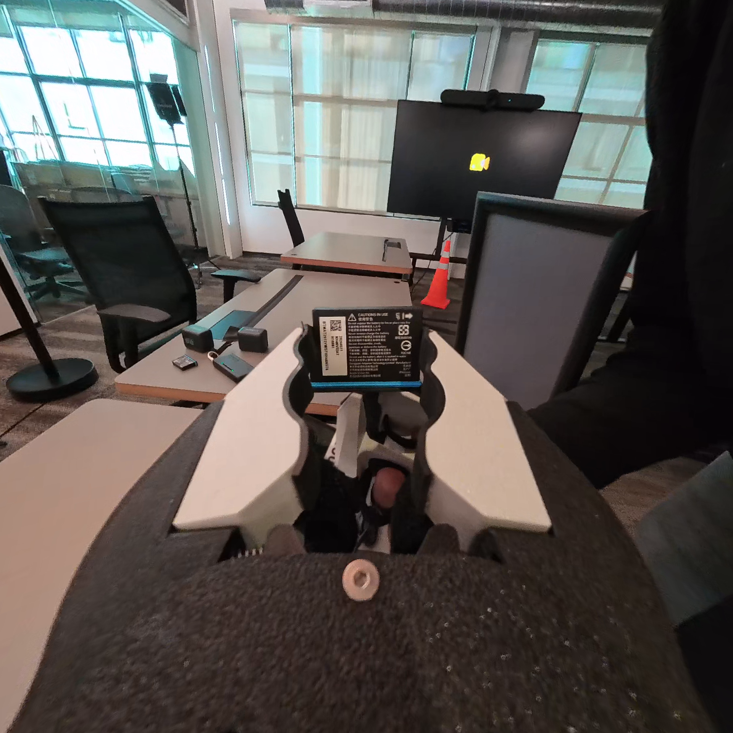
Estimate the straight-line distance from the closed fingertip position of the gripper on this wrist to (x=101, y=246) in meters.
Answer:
1.47

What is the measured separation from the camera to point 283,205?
84.97 inches

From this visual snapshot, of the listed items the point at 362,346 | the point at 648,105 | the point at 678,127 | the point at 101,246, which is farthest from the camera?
the point at 101,246

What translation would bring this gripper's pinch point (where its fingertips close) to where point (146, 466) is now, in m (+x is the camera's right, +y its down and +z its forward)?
(-0.404, 0.198, 0.412)

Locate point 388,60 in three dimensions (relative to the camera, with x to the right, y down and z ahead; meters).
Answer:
(0.282, -3.870, 3.885)

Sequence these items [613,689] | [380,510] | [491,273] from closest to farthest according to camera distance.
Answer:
[613,689], [380,510], [491,273]

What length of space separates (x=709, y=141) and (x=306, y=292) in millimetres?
1345

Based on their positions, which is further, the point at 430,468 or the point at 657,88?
the point at 657,88

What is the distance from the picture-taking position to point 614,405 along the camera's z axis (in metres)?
0.27

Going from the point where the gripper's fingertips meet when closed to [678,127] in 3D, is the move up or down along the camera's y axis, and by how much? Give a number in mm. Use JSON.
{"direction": "up", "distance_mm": 165}

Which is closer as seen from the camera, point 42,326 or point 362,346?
point 362,346

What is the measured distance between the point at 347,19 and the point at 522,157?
2881 mm

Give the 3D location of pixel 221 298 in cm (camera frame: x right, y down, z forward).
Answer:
(-155.8, -72.7, 329.9)

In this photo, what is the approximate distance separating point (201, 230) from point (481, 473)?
17.665 feet

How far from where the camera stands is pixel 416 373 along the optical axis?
5.71 inches

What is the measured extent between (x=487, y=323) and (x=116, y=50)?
457.6cm

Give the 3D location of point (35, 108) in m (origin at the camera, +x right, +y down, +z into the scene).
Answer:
(-2.685, -2.090, 2.496)

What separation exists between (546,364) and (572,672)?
15.39 inches

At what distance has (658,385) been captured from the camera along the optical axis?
0.26 m

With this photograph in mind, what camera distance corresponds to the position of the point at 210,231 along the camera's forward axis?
4.60 m

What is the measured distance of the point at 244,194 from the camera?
15.659 ft

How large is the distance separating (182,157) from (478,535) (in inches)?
214.83

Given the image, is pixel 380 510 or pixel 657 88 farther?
pixel 657 88

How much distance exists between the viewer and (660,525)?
32.1 centimetres

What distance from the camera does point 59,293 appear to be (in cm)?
270.9

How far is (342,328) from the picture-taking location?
142mm

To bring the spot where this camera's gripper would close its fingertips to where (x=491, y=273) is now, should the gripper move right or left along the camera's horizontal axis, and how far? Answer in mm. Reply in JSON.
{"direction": "right", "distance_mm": 184}
